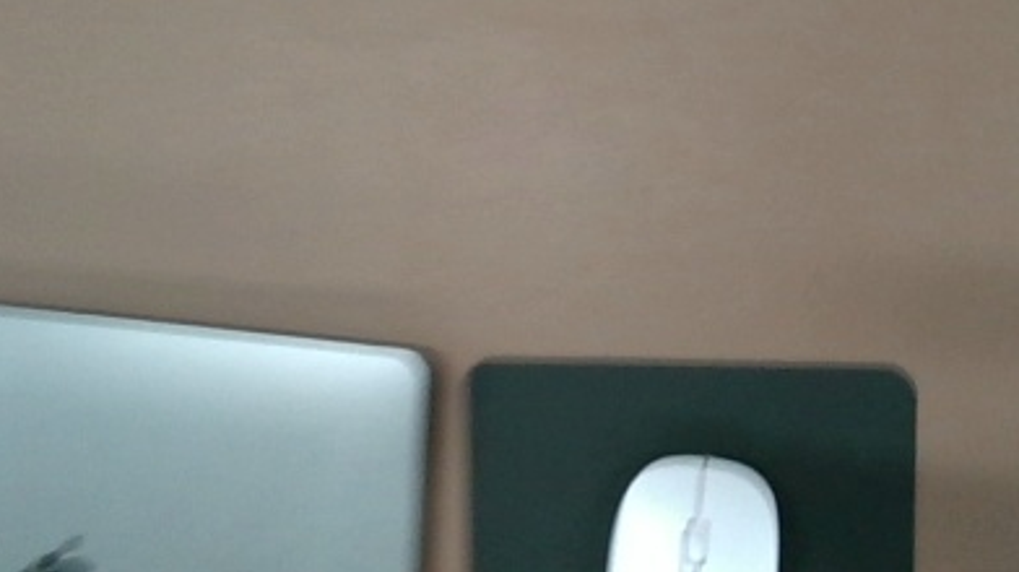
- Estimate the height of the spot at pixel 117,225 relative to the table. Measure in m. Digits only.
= 0.00
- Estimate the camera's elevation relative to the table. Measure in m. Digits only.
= 0.36
